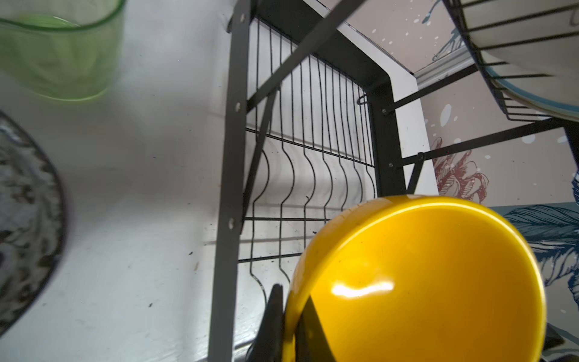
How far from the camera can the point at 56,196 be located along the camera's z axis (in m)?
0.09

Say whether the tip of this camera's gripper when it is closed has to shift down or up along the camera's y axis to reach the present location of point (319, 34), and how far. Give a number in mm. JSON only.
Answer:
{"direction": "up", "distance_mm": 122}

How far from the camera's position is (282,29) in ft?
0.94

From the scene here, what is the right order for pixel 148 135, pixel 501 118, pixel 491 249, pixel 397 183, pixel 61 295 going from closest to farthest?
pixel 491 249
pixel 61 295
pixel 148 135
pixel 397 183
pixel 501 118

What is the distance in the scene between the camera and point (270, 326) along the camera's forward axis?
0.07 m

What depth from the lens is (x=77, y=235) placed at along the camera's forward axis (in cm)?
14.8

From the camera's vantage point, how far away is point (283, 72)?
0.448ft

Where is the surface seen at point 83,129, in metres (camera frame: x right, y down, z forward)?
(-0.162, -0.035, 0.161)

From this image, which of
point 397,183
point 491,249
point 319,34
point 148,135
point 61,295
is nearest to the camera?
point 491,249

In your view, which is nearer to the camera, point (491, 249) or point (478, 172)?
point (491, 249)

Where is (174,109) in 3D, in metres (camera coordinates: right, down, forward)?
(-0.114, -0.063, 0.204)

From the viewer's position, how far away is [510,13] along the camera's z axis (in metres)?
0.11

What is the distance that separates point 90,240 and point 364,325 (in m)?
0.20

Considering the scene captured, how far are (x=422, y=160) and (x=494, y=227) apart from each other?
25.3 cm

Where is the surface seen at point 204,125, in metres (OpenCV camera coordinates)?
(-0.090, -0.052, 0.219)

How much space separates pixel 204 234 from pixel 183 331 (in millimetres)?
76

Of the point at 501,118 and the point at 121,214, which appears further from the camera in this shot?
the point at 501,118

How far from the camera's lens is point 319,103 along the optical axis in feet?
1.03

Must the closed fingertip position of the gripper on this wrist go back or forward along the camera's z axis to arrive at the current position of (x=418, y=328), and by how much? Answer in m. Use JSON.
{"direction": "forward", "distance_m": 0.020}

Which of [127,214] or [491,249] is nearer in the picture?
[491,249]

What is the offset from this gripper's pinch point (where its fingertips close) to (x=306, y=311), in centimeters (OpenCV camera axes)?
(0.8, -0.5, -2.0)

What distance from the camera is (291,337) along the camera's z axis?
71 millimetres

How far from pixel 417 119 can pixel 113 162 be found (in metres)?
0.71

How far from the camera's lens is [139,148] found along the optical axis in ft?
0.59

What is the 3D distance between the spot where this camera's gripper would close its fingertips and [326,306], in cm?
2.8

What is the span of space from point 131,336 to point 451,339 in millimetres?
214

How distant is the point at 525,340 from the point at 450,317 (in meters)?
0.03
